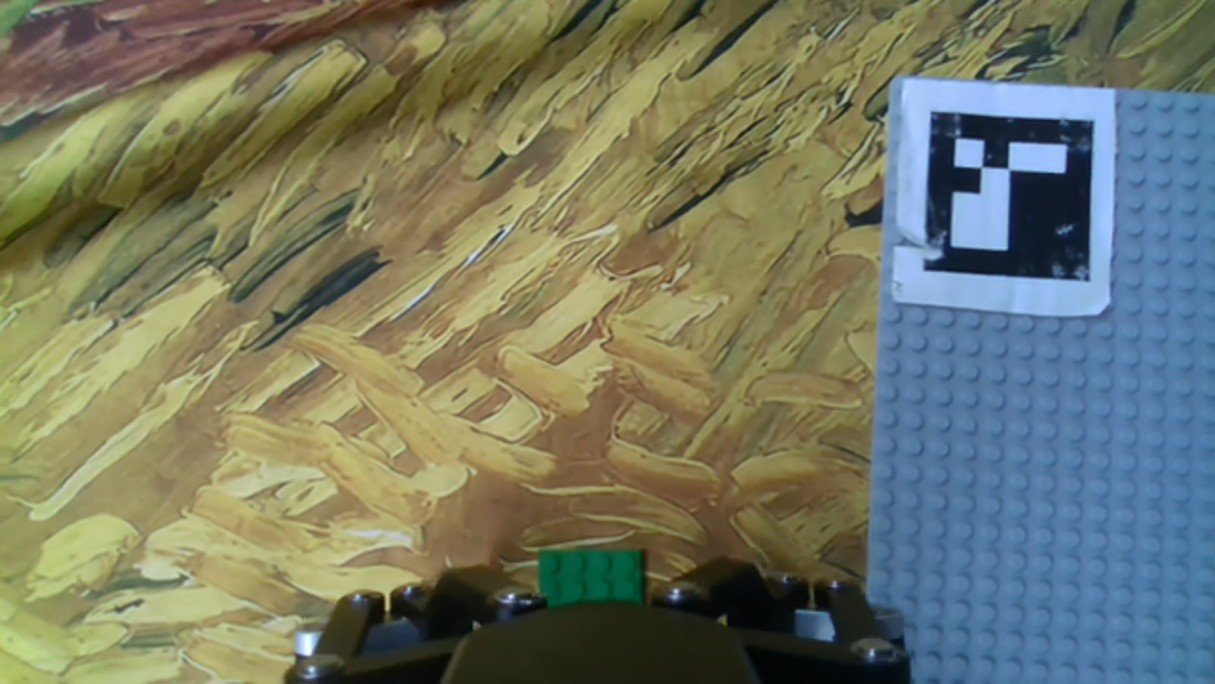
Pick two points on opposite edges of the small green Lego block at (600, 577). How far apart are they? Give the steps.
True size ≈ 3.3 cm
Opposite edges: (538, 577), (646, 577)
Size in pixels = 646 − 538 = 108 px
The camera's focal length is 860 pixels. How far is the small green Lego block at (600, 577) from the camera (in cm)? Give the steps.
Depth = focal length × true size ÷ size in pixels = 860 × 3.3 ÷ 108 = 26.3 cm
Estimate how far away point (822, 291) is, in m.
0.267
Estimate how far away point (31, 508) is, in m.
0.274
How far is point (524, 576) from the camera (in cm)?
26.5
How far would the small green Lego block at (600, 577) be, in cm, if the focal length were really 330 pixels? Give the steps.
Depth = focal length × true size ÷ size in pixels = 330 × 3.3 ÷ 108 = 10.1 cm
